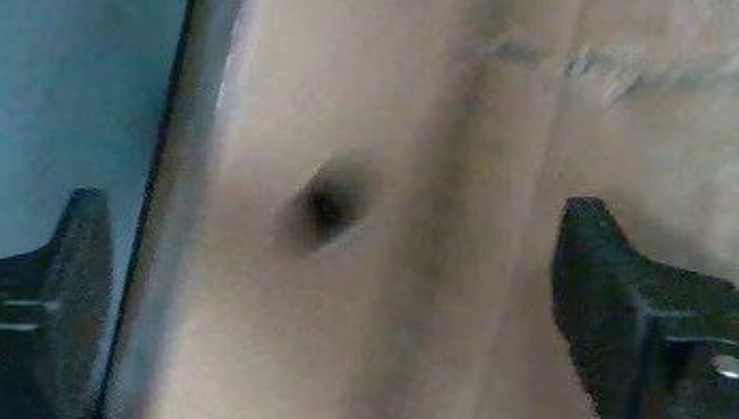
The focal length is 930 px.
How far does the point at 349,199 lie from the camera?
0.202 meters

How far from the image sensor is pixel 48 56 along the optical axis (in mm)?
269

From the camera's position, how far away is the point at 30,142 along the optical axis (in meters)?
0.273

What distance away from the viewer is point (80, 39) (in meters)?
0.271

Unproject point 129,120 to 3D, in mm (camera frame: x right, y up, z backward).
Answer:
(-74, 27, -281)

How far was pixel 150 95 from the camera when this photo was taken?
0.281m

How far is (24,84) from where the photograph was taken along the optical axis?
0.269m

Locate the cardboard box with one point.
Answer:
[312,311]

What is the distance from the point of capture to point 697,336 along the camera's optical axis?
0.119 m

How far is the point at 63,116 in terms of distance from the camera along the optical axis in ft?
0.900
